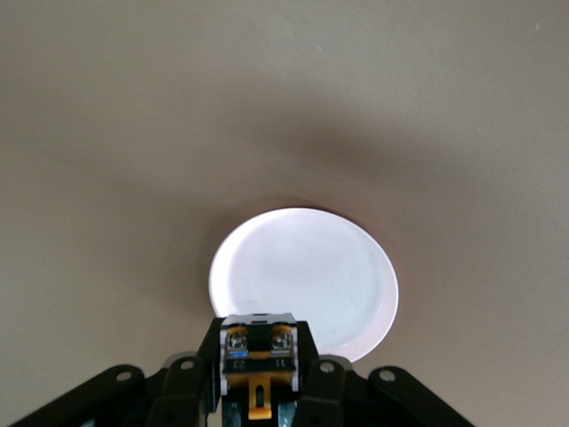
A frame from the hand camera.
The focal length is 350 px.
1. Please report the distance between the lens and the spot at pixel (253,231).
0.335 m
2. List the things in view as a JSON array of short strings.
["white round plate", "black gripper", "plain greyish-beige surface"]
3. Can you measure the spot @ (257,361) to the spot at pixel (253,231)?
0.217 m
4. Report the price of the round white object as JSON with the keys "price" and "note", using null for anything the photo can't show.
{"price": null, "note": "The price can't be told from the photo."}
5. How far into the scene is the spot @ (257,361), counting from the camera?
0.122 m
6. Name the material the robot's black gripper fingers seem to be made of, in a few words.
Probably black plastic
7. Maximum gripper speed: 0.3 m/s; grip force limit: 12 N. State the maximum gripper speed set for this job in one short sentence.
The maximum gripper speed is 0.3 m/s.
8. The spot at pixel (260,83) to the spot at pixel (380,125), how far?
0.108 m
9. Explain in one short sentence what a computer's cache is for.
A cache keeps frequently used data close at hand so it can be fetched faster.
